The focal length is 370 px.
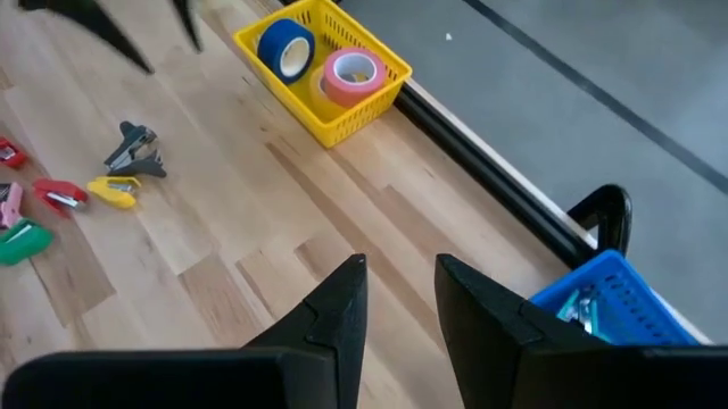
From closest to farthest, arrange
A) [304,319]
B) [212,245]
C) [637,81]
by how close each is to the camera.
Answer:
[304,319] < [212,245] < [637,81]

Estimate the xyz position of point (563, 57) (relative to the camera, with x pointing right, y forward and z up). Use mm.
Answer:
(915, 1731, 703)

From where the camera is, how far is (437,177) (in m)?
0.372

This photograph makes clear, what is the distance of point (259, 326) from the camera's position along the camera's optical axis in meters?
0.299

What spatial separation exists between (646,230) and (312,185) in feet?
4.807

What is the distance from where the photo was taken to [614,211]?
1.051 ft

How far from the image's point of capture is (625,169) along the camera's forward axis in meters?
1.462

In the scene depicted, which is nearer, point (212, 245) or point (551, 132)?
point (212, 245)

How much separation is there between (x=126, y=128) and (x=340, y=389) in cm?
37.2

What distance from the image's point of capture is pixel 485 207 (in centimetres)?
36.0

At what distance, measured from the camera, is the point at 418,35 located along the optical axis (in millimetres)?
1730

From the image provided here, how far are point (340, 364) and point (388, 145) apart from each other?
1.101ft

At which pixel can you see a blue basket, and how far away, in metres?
(610, 306), 0.300 metres

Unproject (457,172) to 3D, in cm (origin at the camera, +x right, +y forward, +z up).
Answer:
(8.9, 37.7, 3.4)

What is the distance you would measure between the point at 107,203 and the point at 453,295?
366 mm

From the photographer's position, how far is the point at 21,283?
303 mm

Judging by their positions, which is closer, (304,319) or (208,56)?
(304,319)

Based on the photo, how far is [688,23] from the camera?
1898mm
